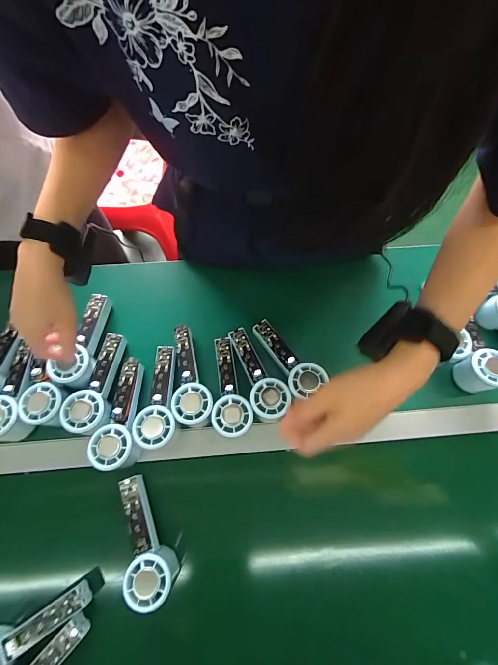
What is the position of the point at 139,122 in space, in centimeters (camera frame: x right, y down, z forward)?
(-8.1, -15.5, 22.8)

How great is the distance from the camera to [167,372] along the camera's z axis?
0.46 metres

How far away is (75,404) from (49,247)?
21.5cm

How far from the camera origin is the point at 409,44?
5.72 inches

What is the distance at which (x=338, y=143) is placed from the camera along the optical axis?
19.3 centimetres

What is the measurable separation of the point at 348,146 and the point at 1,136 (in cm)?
52.1

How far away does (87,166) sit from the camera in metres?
0.32

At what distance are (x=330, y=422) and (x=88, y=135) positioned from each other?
14.56 inches

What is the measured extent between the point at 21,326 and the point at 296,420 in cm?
33.0

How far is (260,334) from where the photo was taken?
0.49 meters

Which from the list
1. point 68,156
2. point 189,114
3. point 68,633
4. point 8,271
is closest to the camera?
point 189,114

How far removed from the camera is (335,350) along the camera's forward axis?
1.622 ft

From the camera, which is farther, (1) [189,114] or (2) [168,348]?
(2) [168,348]

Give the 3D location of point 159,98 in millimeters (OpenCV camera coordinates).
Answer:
(-57, -149, 198)

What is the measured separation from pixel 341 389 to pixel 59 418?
0.37 meters

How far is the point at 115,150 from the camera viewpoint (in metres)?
0.34

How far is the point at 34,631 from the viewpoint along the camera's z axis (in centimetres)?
36.9

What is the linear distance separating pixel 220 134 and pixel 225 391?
32.4 cm

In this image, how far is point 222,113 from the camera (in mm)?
198

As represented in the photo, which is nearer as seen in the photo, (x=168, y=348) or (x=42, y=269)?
(x=42, y=269)

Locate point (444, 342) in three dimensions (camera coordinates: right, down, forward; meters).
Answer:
(0.168, 0.008, 0.267)

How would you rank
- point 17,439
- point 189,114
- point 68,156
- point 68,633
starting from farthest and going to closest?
point 17,439, point 68,633, point 68,156, point 189,114
